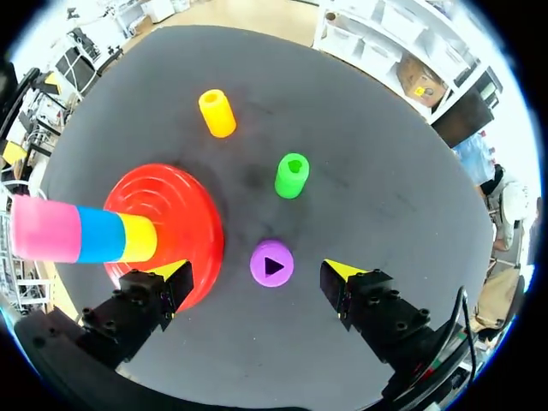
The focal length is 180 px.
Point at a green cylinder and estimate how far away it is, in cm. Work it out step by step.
Pixel: (294, 167)
Endpoints: (277, 173), (306, 179)
Apparent size = sqrt((306 - 277)^2 + (179 - 173)^2) = 30 px
Physical size: about 2.3 cm
Distance from the camera = focal length * physical size / apparent size = 180 * 2.3 / 30 = 13.8 cm
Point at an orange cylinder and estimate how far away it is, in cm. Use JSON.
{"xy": [214, 103], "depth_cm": 15.0}
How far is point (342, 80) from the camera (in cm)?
20.8
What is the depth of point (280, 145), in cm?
19.1
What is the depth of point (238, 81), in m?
0.215
